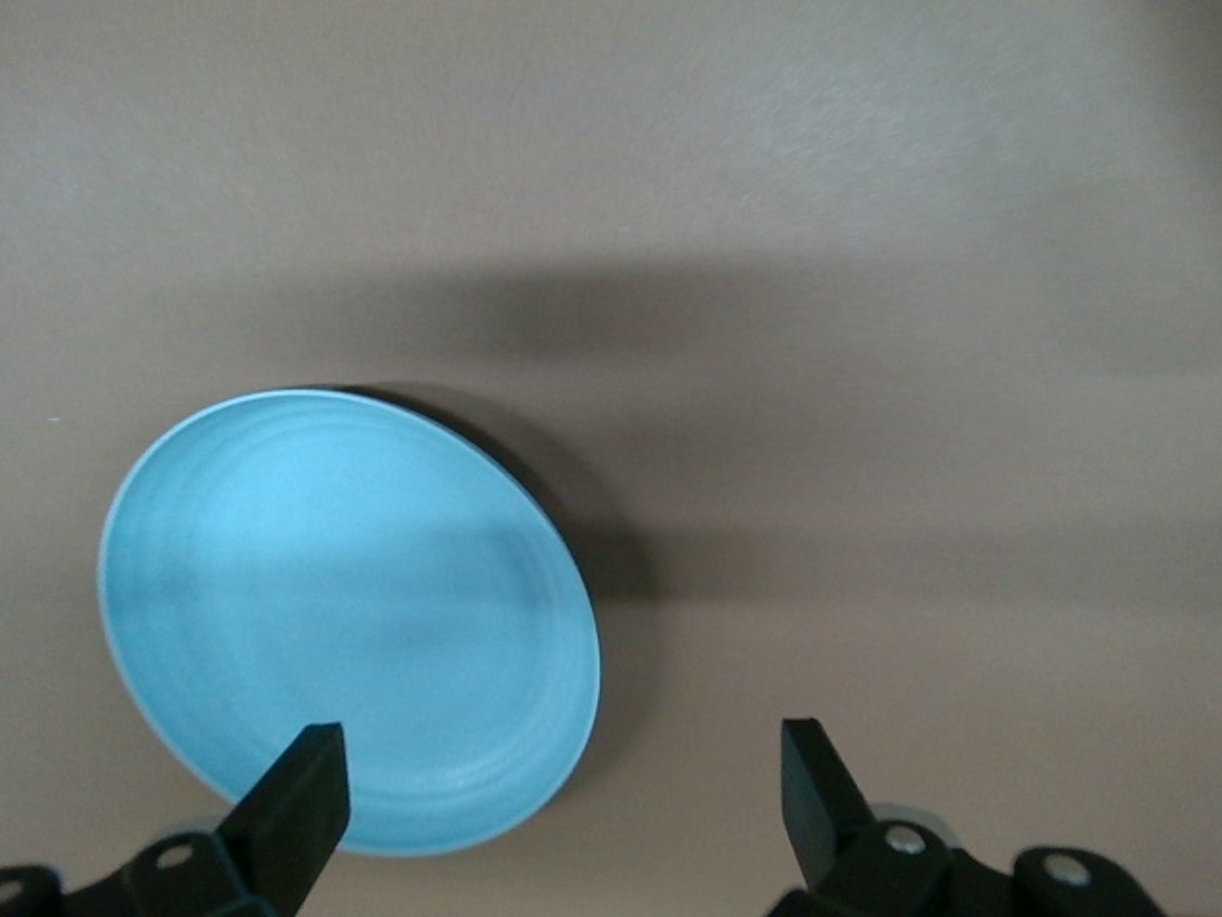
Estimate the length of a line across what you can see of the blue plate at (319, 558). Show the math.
Physical size ~ 20.5 cm
Edges: (111, 513), (590, 722)
Apparent size = sqrt((590 - 111)**2 + (722 - 513)**2) = 523 px
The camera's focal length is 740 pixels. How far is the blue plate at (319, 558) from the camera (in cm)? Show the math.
Depth = focal length * physical size / apparent size = 740 * 20.5 / 523 = 29.0 cm
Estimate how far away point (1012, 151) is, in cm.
22.2
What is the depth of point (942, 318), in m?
0.239
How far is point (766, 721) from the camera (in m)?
0.294
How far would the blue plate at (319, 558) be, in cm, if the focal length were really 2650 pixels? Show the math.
Depth = focal length * physical size / apparent size = 2650 * 20.5 / 523 = 103.9 cm
